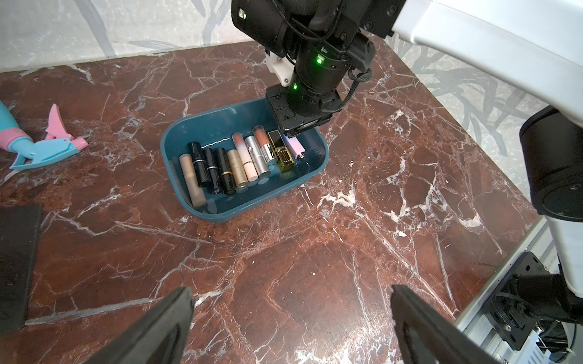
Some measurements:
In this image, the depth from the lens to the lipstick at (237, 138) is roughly 0.379 meters.
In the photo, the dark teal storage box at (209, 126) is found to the left of the gripper.
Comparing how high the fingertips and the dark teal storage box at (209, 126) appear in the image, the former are lower.
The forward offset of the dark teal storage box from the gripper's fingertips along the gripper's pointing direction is 0.291 meters.
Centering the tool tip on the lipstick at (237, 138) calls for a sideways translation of 0.097 meters left.
